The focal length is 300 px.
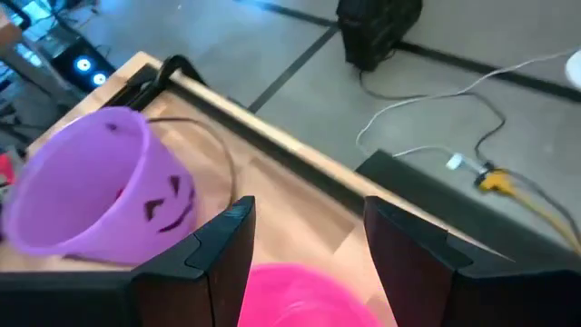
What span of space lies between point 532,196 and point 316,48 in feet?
4.36

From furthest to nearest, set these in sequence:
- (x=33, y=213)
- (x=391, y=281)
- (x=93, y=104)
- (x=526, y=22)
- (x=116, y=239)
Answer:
(x=526, y=22), (x=93, y=104), (x=33, y=213), (x=116, y=239), (x=391, y=281)

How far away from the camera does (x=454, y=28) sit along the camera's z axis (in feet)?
5.16

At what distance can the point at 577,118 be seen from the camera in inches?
44.87

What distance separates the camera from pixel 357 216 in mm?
331

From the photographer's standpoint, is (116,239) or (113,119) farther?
(113,119)

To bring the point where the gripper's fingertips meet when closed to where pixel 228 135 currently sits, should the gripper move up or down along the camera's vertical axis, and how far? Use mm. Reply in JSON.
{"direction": "up", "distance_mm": 59}

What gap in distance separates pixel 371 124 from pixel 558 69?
0.82 m

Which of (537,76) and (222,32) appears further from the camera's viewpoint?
(222,32)

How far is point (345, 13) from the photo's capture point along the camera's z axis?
1.32 meters

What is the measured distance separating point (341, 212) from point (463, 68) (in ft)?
4.69

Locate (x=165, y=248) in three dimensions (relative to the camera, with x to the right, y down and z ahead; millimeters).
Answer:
(-146, 102, 349)

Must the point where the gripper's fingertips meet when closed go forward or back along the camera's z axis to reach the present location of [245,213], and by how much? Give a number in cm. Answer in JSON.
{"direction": "back", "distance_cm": 2.2}

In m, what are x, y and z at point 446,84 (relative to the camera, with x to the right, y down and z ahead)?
(0.751, -0.368, 1.399)

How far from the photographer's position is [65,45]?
171.4 cm

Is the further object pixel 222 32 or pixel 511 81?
pixel 222 32

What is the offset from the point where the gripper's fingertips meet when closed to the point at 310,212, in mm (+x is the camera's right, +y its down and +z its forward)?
(15, 41, 242)

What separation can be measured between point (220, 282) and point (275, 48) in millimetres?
2032

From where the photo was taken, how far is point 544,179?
3.478 ft

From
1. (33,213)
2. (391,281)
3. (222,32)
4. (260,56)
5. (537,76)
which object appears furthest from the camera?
(222,32)

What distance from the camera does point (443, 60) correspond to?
4.847 feet

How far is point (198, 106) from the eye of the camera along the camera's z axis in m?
0.51

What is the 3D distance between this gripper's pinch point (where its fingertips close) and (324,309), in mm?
181

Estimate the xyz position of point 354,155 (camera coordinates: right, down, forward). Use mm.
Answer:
(300, -29, 1350)

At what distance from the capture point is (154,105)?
55.3 centimetres

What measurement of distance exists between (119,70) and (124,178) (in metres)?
0.37

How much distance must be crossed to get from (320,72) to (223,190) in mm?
1426
